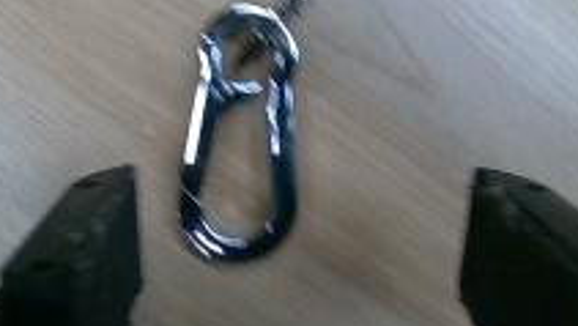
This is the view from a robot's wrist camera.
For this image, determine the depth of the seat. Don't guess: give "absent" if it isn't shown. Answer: absent
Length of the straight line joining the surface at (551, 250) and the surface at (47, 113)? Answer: ~9.1 cm
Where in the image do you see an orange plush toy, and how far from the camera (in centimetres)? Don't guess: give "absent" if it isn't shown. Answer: absent
